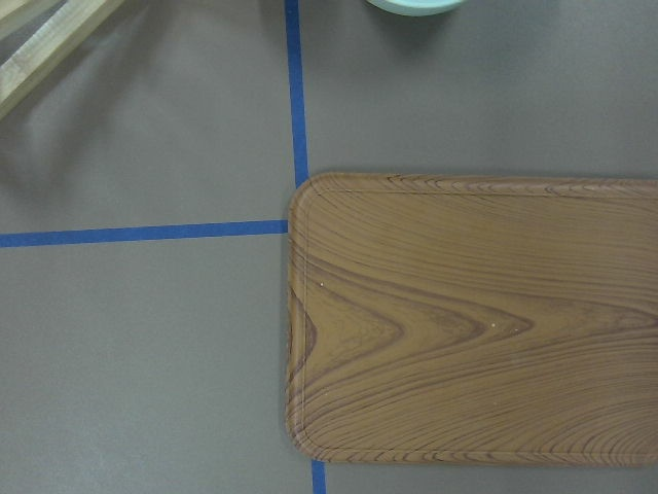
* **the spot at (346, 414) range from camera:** 35.9cm
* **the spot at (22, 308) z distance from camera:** 36.1cm
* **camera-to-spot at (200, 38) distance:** 35.5cm
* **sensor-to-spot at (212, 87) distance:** 35.6cm
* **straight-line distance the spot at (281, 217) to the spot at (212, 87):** 10.9cm
